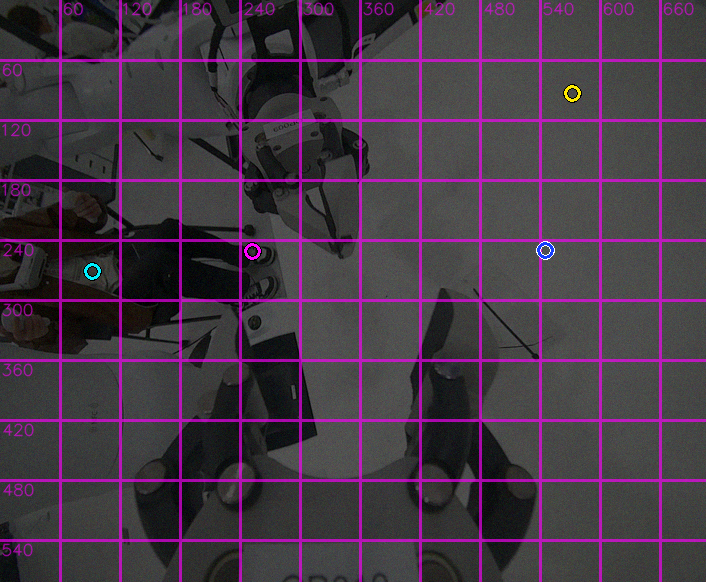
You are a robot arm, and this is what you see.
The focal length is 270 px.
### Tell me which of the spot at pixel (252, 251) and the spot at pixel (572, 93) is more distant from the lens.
the spot at pixel (252, 251)

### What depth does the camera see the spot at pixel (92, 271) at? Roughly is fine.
roughly 92 cm

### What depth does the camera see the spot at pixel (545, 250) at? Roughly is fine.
roughly 26 cm

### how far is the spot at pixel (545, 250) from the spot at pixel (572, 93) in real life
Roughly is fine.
roughly 18 cm

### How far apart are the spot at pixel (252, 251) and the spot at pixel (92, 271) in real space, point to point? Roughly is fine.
roughly 58 cm

